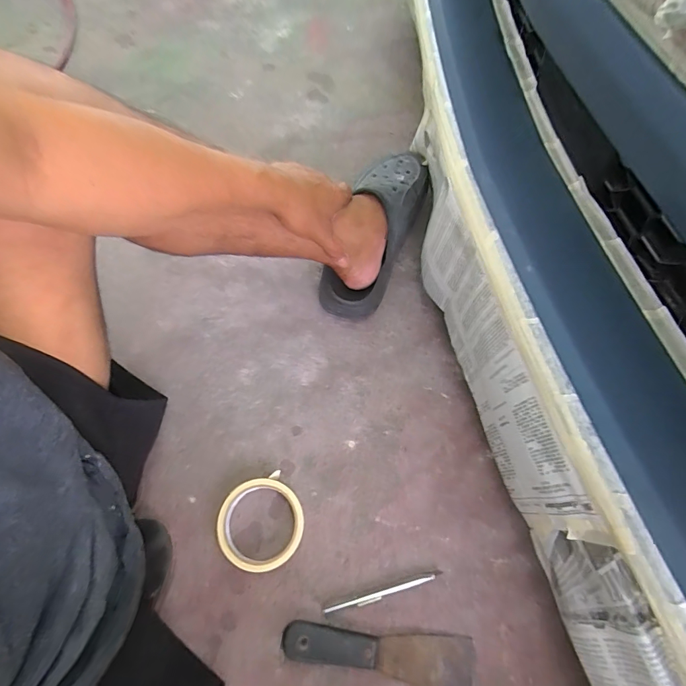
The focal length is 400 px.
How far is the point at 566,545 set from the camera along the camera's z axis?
36.8cm

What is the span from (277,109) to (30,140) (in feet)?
1.819

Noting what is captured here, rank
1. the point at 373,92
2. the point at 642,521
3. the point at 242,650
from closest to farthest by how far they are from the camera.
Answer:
1. the point at 642,521
2. the point at 242,650
3. the point at 373,92

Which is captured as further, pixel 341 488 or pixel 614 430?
pixel 341 488

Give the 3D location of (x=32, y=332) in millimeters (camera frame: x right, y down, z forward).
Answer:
(-258, -9, 331)

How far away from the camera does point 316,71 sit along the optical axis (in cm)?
77.9

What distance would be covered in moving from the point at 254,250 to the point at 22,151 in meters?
0.240

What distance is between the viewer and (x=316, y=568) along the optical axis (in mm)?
439

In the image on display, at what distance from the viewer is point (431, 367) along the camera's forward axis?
1.767 ft

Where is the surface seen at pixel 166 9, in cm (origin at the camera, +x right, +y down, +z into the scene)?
(-37.5, -70.8, 84.5)

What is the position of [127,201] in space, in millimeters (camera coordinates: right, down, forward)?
(-173, -114, 321)

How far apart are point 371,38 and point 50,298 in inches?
32.06

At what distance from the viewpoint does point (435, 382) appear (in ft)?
1.744

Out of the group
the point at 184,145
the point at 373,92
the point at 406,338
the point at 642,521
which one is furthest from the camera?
the point at 373,92

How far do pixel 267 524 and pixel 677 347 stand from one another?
42.9 cm

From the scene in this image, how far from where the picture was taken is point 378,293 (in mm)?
543

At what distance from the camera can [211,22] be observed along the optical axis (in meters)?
0.813

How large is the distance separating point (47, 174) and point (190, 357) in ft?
0.963

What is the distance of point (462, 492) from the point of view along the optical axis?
480mm

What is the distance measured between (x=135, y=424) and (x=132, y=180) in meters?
0.252

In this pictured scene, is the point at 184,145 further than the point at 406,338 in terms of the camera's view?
No

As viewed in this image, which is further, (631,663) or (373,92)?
(373,92)

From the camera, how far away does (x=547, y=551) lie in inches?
15.34
